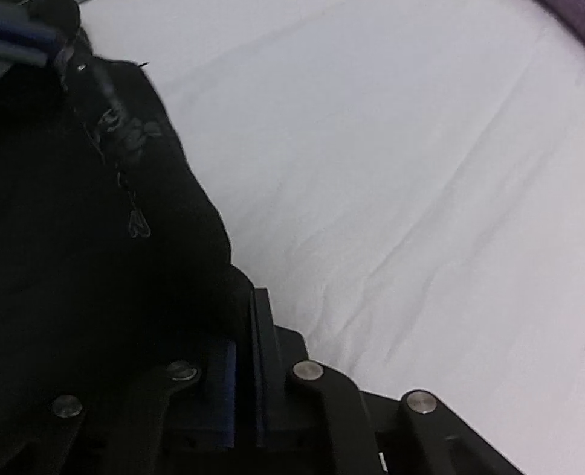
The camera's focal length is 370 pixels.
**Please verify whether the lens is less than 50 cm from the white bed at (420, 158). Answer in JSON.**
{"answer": true}

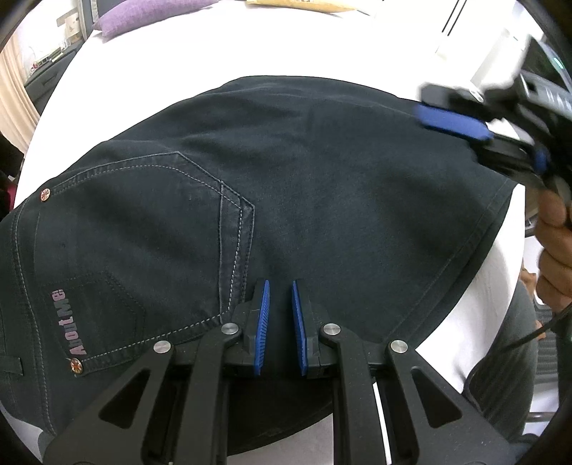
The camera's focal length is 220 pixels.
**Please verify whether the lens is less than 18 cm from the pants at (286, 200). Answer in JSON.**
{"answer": true}

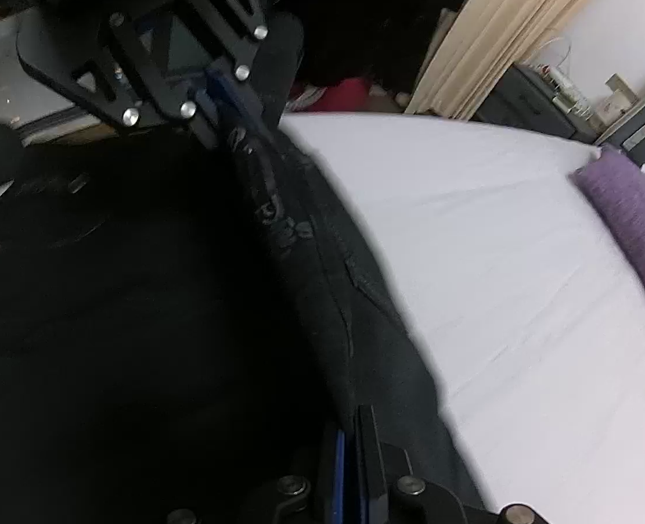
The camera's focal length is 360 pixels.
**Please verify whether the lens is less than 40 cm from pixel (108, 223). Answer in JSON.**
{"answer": true}

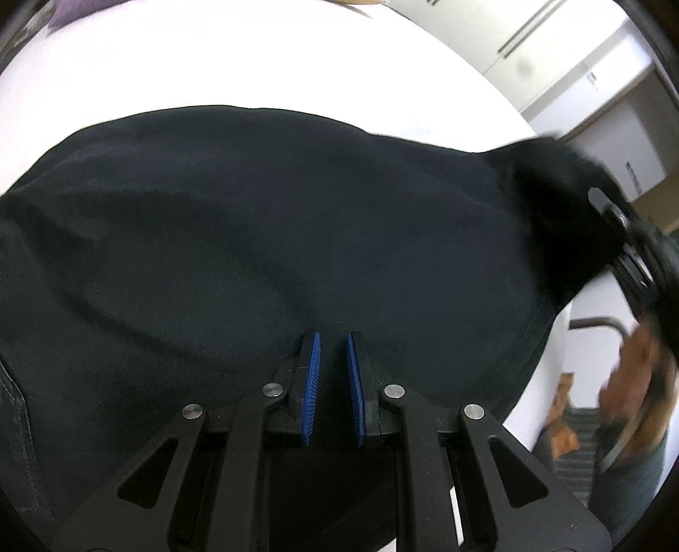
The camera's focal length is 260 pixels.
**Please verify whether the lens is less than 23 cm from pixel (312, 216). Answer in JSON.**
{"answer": true}

